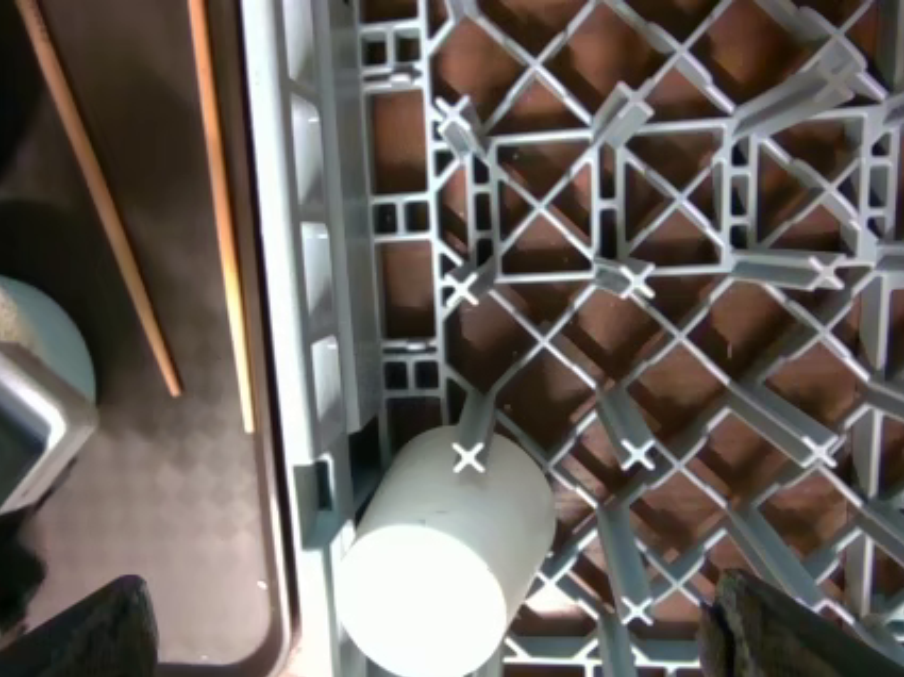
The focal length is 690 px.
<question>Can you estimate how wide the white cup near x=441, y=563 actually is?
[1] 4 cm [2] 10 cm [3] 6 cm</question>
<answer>[3] 6 cm</answer>
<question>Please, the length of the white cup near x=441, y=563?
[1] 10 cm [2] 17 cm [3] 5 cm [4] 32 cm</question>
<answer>[1] 10 cm</answer>
